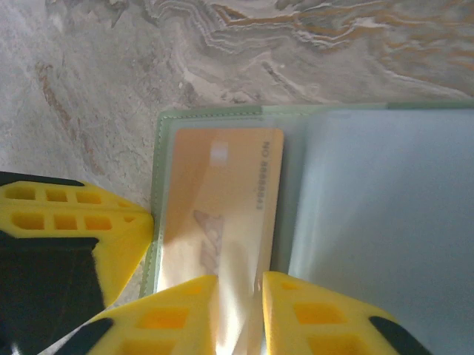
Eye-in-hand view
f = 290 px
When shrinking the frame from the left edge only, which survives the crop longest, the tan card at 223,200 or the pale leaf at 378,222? The pale leaf.
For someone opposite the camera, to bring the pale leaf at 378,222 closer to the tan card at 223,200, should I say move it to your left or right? Right.
